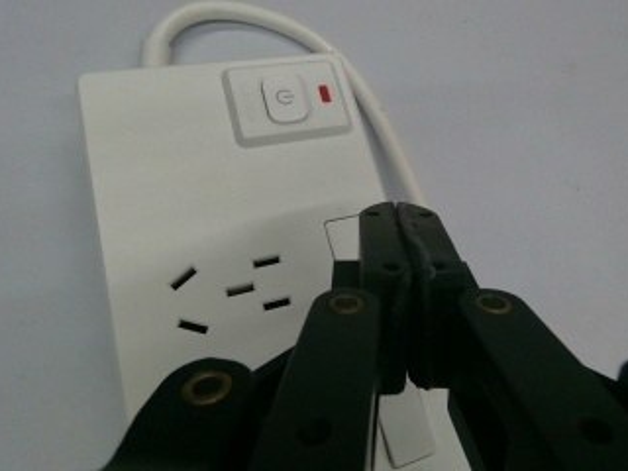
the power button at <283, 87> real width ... 1.3 centimetres
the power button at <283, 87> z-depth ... 14.1 centimetres
